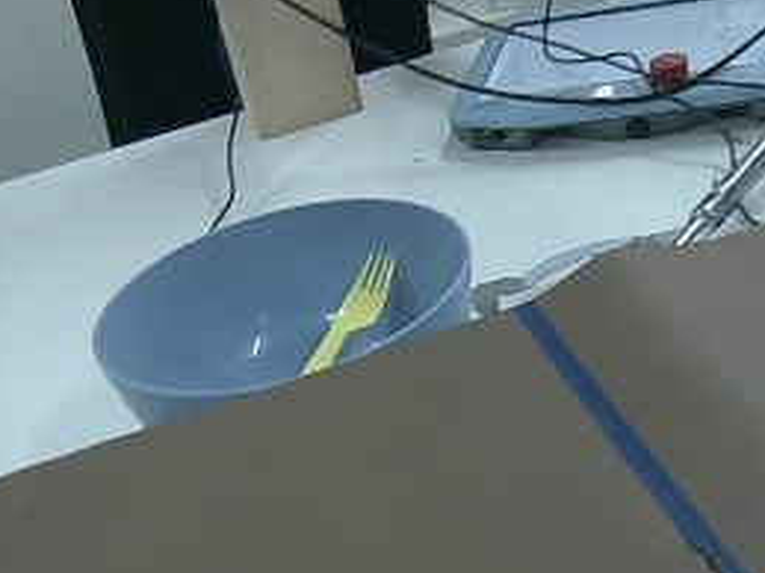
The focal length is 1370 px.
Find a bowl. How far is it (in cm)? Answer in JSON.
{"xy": [220, 323], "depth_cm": 75.7}
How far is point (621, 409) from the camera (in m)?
0.537
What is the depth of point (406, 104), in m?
1.140
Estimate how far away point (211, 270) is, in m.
0.760
